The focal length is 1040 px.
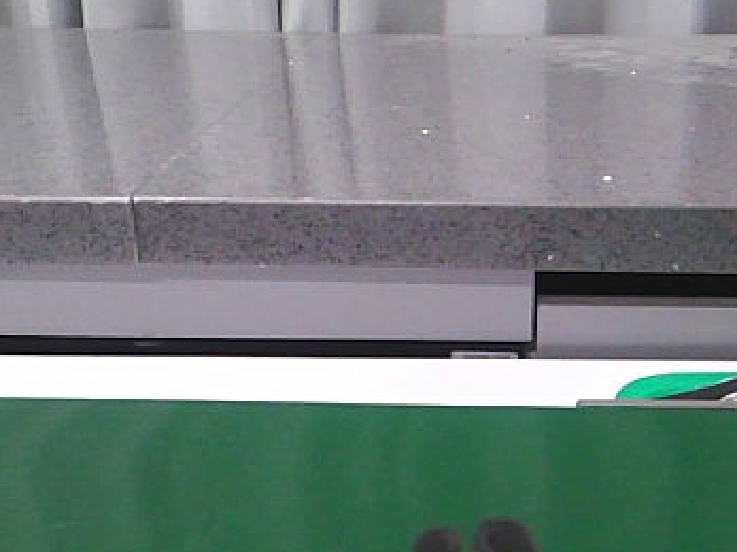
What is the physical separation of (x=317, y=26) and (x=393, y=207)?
0.595 m

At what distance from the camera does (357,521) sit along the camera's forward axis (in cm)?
33.9

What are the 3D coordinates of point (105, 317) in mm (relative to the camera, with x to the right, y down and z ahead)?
(-151, 24, 622)

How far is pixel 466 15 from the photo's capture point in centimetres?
111.7

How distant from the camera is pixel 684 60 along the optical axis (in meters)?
0.941

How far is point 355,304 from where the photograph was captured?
60.0 centimetres

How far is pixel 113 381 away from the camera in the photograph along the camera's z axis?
59.3cm

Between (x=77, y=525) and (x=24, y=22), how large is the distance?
92.8 cm

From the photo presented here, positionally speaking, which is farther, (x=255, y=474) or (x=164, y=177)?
(x=164, y=177)

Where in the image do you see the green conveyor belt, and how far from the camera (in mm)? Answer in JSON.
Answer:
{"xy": [283, 529], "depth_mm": 337}

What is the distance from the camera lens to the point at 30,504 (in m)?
0.358

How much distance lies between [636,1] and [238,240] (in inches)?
26.75

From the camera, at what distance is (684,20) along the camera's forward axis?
107.9cm

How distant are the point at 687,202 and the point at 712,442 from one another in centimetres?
20.9

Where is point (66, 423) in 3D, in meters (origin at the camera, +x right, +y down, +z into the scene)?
(-0.113, 0.056, 0.407)

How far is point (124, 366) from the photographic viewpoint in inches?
23.97

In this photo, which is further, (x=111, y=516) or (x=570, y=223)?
(x=570, y=223)

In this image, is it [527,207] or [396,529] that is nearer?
[396,529]
